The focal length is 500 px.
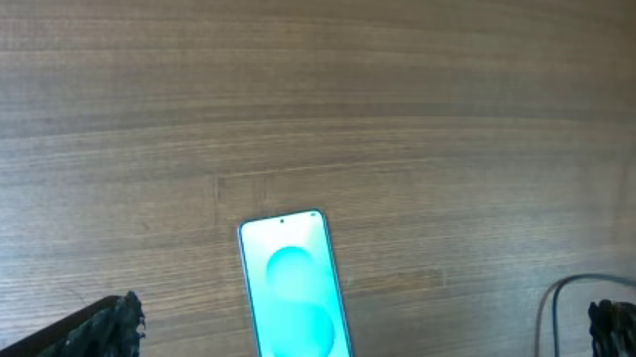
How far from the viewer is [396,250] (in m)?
0.431

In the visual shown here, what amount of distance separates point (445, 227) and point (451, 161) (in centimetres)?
6.3

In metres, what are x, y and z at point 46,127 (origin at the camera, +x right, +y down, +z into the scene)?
(-0.198, -0.038, 0.387)

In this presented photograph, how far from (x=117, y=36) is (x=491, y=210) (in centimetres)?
36.0

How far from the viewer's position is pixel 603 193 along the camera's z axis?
49.7 cm

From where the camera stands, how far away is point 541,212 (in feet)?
1.557

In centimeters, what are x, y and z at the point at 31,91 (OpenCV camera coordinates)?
(-21.1, -6.6, 38.9)

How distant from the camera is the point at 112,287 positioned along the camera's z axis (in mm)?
376

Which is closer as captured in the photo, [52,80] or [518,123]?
[52,80]

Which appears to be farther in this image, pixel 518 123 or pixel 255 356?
pixel 518 123

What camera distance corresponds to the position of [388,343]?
414 mm

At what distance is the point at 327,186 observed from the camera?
16.86 inches

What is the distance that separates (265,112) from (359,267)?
0.153 metres

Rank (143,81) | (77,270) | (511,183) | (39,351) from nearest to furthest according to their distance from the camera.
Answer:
(39,351) → (77,270) → (143,81) → (511,183)

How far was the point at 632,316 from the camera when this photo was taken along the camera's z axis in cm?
8.5

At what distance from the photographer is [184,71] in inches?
16.49

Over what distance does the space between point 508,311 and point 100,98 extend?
0.390m

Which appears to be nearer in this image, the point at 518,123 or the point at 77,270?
the point at 77,270

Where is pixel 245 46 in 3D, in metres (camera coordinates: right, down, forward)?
(-0.061, -0.115, 0.436)

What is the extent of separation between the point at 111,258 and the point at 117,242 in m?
0.011

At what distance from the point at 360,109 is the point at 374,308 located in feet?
0.572

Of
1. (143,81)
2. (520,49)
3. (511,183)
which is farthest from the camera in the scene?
(520,49)

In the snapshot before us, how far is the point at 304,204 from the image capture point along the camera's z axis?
42.1cm
